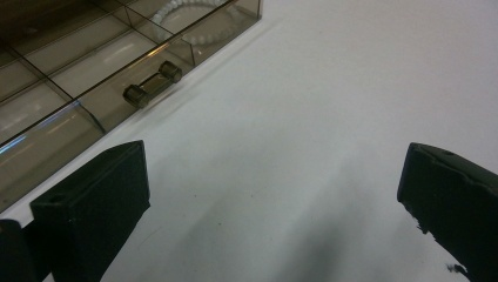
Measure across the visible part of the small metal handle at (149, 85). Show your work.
True size: about 3.4 cm
Edges: (129, 101), (176, 66)
Size in the image = sqrt((176 - 129)^2 + (101 - 66)^2) = 59 px
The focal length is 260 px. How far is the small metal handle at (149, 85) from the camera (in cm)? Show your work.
Depth = focal length * true size / size in the image = 260 * 3.4 / 59 = 15.0 cm
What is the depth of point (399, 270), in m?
0.110
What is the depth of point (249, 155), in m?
0.138
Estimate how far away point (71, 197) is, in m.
0.055
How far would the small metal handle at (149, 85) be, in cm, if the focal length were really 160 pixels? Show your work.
Depth = focal length * true size / size in the image = 160 * 3.4 / 59 = 9.2 cm
